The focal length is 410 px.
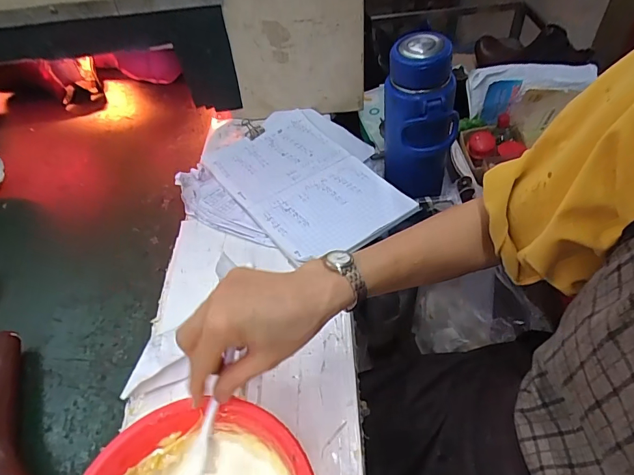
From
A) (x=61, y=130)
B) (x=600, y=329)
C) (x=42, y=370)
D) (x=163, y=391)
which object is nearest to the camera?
(x=600, y=329)

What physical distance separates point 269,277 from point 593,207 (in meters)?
0.233

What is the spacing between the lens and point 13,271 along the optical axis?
0.625 meters

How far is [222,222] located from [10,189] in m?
0.453

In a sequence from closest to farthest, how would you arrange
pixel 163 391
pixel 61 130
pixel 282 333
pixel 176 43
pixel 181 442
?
pixel 282 333
pixel 181 442
pixel 163 391
pixel 176 43
pixel 61 130

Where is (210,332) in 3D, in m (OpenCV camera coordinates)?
(-0.079, 0.071, 0.306)

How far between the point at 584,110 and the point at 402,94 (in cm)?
31.2

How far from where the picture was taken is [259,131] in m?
0.737

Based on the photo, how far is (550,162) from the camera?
309 mm

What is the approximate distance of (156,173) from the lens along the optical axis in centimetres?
74.4

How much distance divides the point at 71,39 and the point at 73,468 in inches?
25.30

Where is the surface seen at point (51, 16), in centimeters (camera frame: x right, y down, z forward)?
(-41.7, -34.7, 64.5)

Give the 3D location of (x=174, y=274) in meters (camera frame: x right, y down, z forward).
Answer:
(-0.190, 0.049, 0.550)

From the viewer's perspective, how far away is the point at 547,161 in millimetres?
315

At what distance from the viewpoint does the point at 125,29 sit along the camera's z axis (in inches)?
26.11

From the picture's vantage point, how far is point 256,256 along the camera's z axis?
1.871ft

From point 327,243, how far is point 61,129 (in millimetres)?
696

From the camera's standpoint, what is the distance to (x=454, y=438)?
41.8 cm

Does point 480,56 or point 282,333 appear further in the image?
point 480,56

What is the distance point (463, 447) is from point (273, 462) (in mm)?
180

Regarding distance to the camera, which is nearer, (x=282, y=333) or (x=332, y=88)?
(x=282, y=333)

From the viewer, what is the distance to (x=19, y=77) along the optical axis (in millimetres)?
952

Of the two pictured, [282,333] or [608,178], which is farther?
[282,333]
